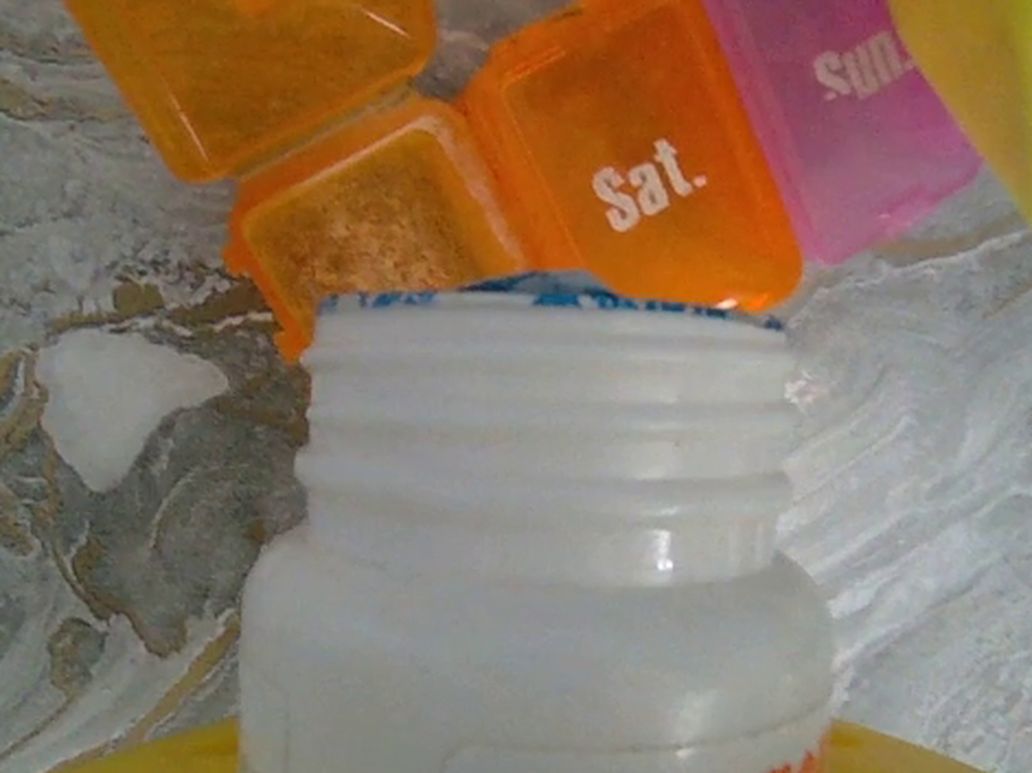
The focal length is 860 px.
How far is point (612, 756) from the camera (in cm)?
5.1
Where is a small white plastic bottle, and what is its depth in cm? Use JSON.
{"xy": [542, 622], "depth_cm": 5.2}
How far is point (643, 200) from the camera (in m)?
0.094
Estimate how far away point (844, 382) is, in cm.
13.3
